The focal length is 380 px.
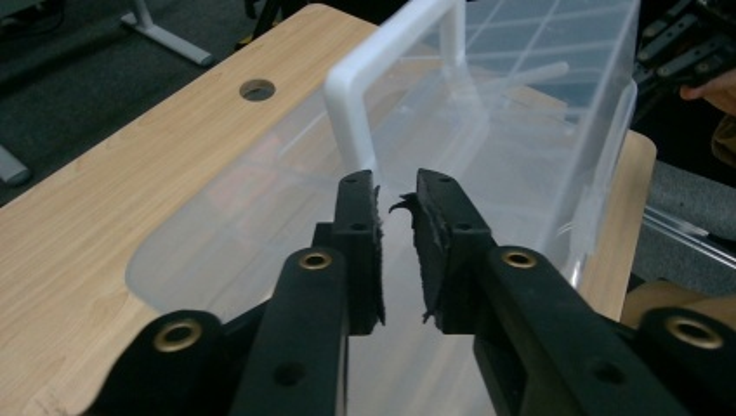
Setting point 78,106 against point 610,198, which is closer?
point 610,198

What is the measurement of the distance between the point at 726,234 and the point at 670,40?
129.3cm

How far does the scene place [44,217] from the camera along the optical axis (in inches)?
15.37

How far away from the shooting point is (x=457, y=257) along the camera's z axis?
0.083 metres

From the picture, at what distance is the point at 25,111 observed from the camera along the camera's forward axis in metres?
1.338

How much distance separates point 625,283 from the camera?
396 mm

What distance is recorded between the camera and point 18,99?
136.6 centimetres

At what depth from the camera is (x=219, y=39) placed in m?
1.686

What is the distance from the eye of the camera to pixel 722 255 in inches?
45.44

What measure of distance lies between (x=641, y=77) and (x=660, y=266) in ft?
3.692

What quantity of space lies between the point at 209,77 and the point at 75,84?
1.313m

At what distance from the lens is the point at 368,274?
0.281 feet

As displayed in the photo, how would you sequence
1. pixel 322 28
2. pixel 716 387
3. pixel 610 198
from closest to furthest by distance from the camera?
1. pixel 716 387
2. pixel 610 198
3. pixel 322 28

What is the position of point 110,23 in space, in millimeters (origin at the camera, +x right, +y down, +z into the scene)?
(-1148, -824, 1663)

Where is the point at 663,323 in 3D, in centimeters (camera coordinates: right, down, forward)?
(4.8, 1.9, 6.1)

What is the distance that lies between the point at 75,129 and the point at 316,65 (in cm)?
121.3

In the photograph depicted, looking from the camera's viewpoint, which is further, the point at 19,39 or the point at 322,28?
the point at 19,39
